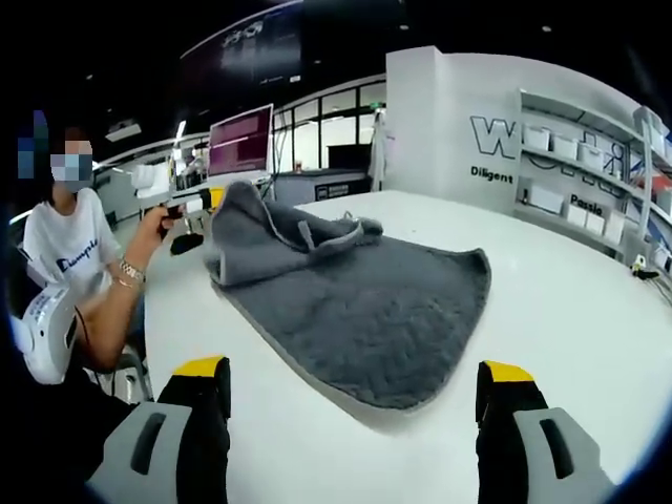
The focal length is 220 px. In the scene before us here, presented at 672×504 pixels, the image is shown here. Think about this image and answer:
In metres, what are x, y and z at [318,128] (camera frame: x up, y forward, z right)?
(2.886, 4.170, -0.635)

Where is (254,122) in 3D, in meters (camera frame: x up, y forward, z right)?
(0.456, 0.575, -0.305)

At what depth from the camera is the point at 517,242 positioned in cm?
51.0

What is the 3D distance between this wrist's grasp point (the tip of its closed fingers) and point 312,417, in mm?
79

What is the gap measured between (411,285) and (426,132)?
2648 millimetres

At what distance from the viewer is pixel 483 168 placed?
206.0 centimetres

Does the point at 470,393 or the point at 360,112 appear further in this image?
the point at 360,112

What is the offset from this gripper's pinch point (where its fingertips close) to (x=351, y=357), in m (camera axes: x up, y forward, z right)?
(-0.035, 0.070, -0.008)

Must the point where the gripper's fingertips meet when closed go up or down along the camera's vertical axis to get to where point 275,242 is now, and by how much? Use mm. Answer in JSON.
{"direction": "up", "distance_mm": 89}

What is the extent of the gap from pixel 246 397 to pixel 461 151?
9.311 feet

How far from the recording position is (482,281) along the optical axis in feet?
0.988

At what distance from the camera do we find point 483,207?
2220 mm

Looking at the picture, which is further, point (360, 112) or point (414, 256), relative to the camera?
point (360, 112)

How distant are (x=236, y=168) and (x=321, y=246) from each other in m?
0.526

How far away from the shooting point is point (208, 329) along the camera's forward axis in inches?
8.78

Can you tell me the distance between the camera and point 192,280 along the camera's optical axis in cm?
32.2

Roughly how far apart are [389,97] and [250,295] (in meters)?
3.046

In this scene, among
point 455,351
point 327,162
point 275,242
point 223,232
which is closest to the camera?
point 455,351

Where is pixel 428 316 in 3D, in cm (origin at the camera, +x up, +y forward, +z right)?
(-6.6, 24.9, 9.7)

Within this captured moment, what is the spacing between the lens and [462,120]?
6.483 ft

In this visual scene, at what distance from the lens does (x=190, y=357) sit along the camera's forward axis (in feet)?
0.589

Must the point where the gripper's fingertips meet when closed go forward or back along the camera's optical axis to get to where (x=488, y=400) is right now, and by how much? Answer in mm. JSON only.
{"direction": "back", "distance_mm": 64}

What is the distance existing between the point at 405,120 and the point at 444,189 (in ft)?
3.309

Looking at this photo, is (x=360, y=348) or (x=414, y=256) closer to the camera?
(x=360, y=348)

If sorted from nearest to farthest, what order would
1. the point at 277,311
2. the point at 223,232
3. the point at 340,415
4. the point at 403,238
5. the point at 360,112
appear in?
the point at 340,415 → the point at 277,311 → the point at 223,232 → the point at 403,238 → the point at 360,112

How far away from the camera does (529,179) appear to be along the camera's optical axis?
1542 millimetres

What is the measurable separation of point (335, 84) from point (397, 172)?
2484mm
